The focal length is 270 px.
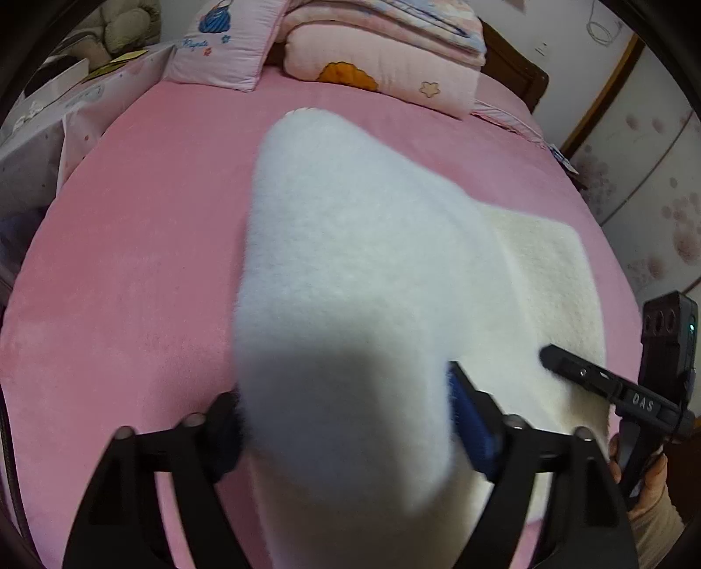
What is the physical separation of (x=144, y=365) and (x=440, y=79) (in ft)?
3.320

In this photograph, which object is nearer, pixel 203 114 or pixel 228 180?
pixel 228 180

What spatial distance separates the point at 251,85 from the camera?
1.773 feet

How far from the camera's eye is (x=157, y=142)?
0.392 meters

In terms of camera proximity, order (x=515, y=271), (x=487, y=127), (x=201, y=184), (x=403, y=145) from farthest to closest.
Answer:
(x=487, y=127)
(x=403, y=145)
(x=201, y=184)
(x=515, y=271)

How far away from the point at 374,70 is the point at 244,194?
24.20 inches

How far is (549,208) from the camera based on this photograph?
2.128 ft

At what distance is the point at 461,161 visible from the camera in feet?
1.955

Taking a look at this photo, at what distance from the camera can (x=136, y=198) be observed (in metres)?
0.320

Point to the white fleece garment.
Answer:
(359,272)

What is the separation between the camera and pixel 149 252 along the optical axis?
28.7 centimetres

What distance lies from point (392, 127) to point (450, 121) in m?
0.341

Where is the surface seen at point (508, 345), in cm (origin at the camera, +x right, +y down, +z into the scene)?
(10.4, 3.2, 15.3)

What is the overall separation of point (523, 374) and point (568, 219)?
0.885m

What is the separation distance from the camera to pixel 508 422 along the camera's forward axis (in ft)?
0.226

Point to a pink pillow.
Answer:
[218,47]

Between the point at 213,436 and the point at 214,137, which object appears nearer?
the point at 213,436

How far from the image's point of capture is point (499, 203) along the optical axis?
1.787 ft

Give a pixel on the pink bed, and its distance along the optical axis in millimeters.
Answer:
[131,262], 274 millimeters

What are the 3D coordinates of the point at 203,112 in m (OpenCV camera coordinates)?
(-0.353, -0.448, 0.470)
